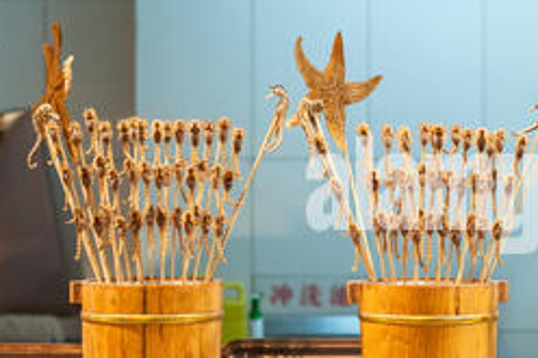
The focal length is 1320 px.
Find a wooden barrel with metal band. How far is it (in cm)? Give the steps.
Position in the image: (428, 335)
Edge pixels: (363, 333), (495, 337)
Size in the image = √((495 - 363)² + (337 - 333)²) = 132 px
Real size ≈ 13.3 cm
Distance from the camera = focal length × real size / size in the image = 1320 × 13.3 / 132 = 133.0 cm
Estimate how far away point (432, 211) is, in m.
1.376
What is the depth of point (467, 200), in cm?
139.0
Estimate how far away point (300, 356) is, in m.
1.523
